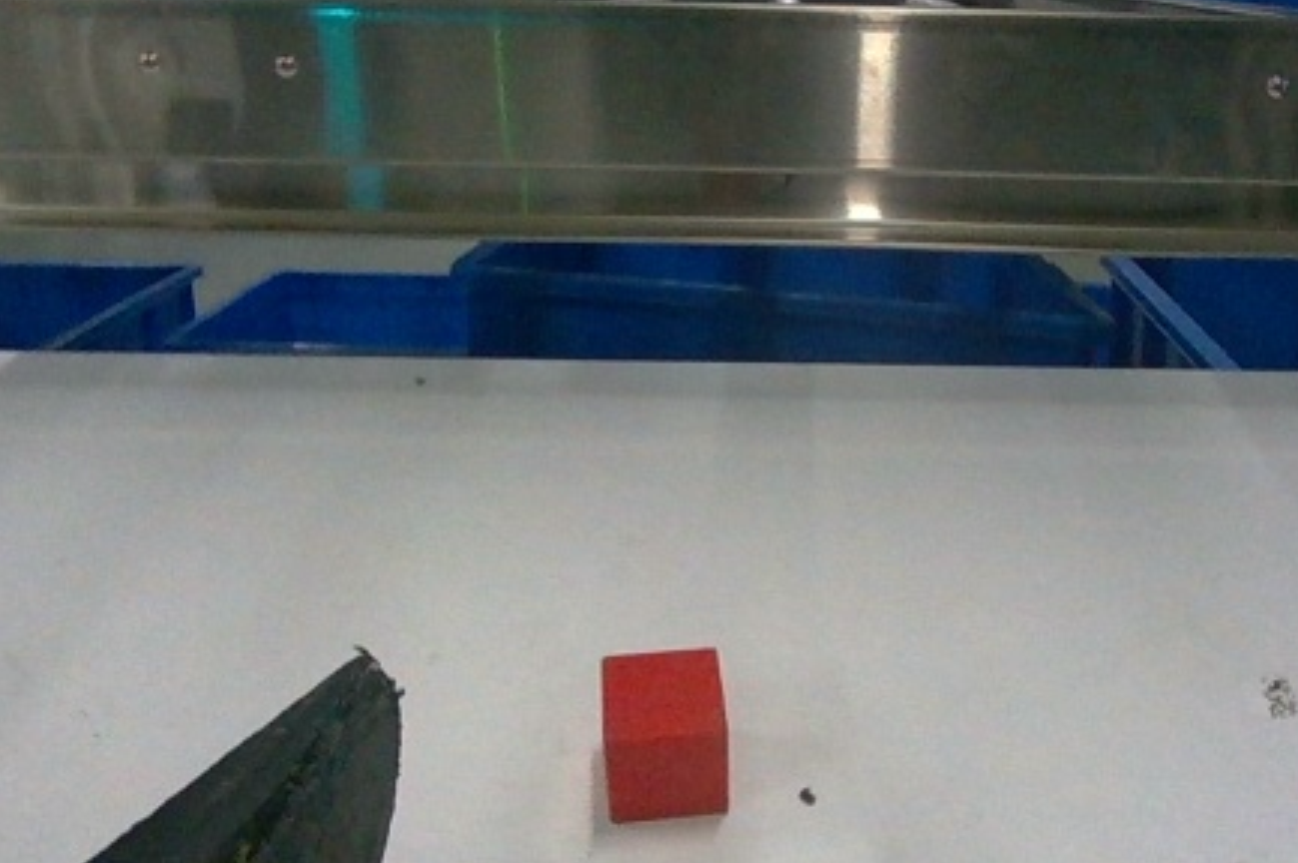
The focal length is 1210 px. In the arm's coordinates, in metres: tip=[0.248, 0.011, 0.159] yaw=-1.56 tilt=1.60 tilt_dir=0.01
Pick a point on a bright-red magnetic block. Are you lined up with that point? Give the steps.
Bright-red magnetic block: pixel (663, 717)
Spot straight below the gripper: below the picture
Error right in the picture ~ -0.044 m
Error up in the picture ~ 0.183 m
Picture right, in the arm's axes = (cos(yaw), sin(yaw)) = (cos(-1.56), sin(-1.56)) = (0.011, -1.000)
Picture up, in the arm's axes = (-sin(yaw), cos(yaw)) = (1.000, 0.011)
Move = error right * picture right + error up * picture up = -0.044 * (0.011, -1.000) + 0.183 * (1.000, 0.011) = (0.183, 0.046) m
Target = tip + move = (0.248, 0.011) + (0.183, 0.046) = (0.431, 0.057) m
Distance to move = sqrt(0.183**2 + 0.046**2) = 0.189 m
Lined up (within 0.02 m)? 0.189 >= 0.02, so no
